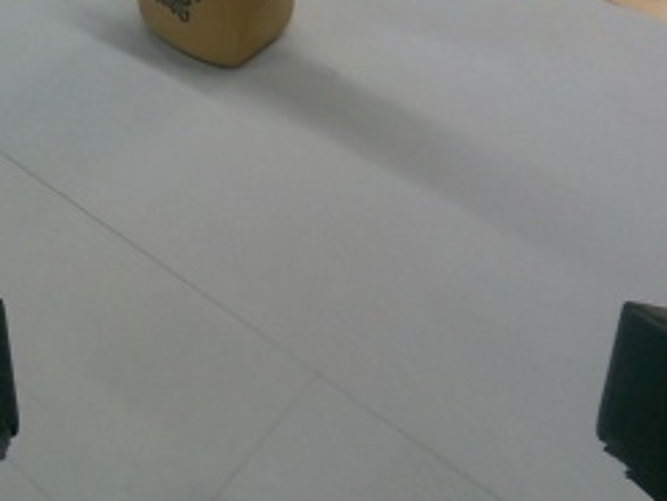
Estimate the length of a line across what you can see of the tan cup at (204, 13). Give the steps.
Real span: about 7.9 cm
Endpoints: (140, 13), (291, 13)
Span in pixels = 291 - 140 = 151 px
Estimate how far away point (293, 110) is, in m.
0.295
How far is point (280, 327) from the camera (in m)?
0.229
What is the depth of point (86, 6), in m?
0.345
